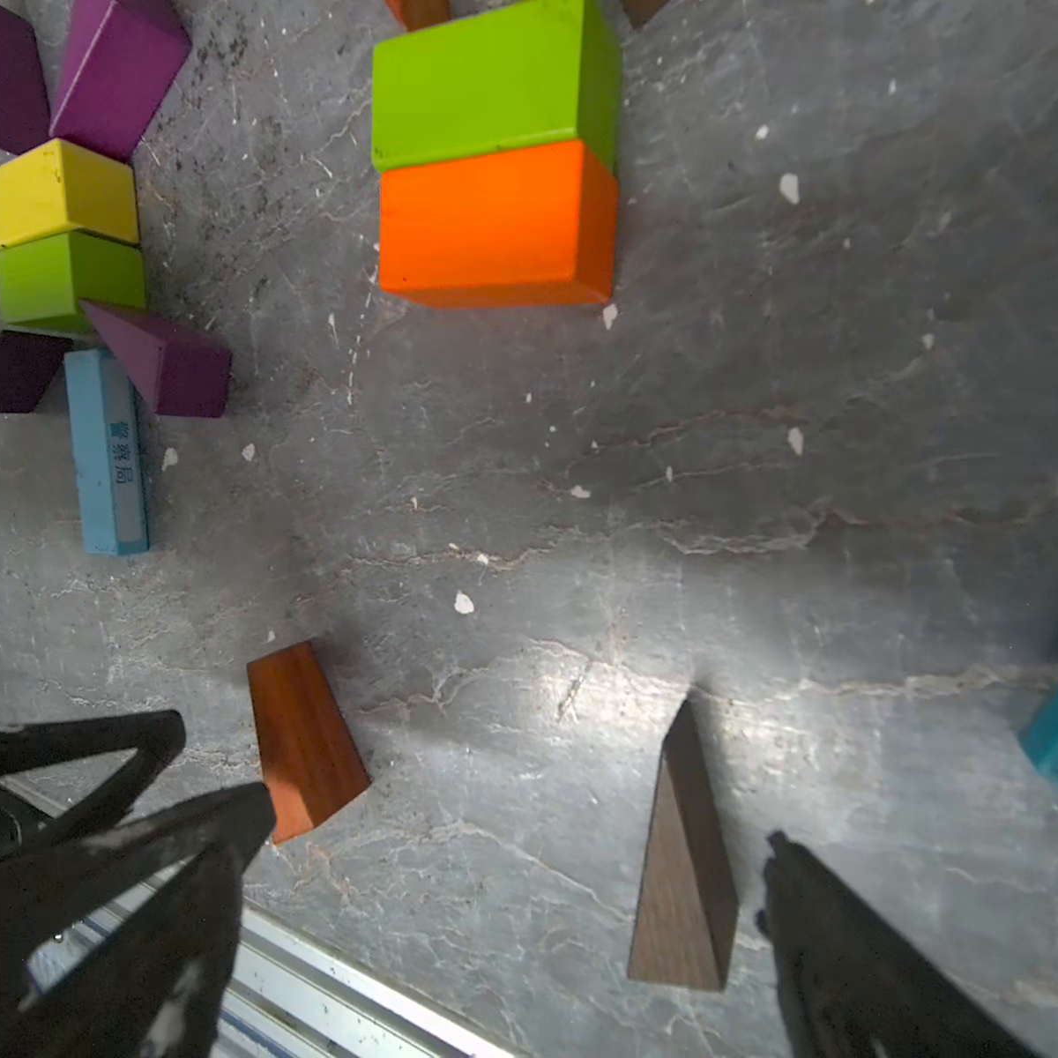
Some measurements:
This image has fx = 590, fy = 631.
Input: What's the range from the camera to the green brick at 494,81?
Output: 14.4 centimetres
Input: How wide must the gripper open to fit around the light-blue bar?
Output: 3.1 centimetres
Input: In three-dimensional space, how far apart are the light-blue bar at 110,450 and the yellow brick at 61,189?
Output: 9.7 centimetres
Input: For the yellow brick at 61,189 and the light-blue bar, which is farther from the camera?
Output: the light-blue bar
Input: Find the real distance, not the image one, between the brown wedge at 682,880 and the orange brick at 494,224.
Output: 15.9 centimetres
